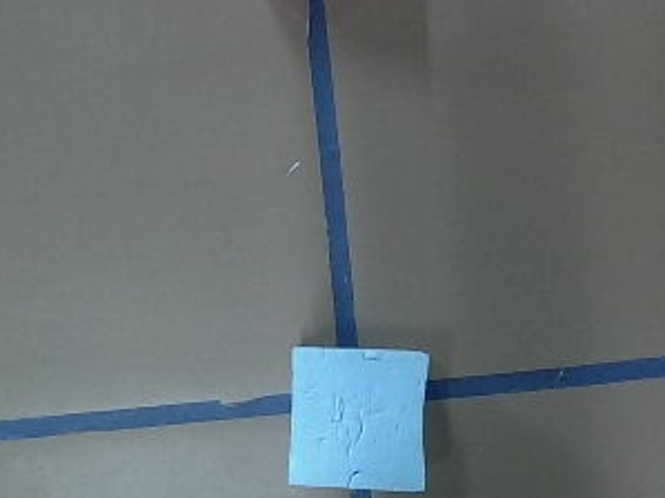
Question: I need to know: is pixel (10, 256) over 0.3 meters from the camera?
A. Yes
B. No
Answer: A

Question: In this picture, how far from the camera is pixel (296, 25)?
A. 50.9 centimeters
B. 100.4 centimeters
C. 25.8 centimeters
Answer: A

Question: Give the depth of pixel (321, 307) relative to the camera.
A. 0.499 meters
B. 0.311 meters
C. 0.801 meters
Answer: A

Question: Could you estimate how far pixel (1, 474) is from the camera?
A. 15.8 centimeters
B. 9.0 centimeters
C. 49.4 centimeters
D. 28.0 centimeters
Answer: C

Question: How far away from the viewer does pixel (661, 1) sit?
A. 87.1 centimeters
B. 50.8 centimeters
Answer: B

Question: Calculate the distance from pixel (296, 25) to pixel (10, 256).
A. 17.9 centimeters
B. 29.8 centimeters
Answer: A

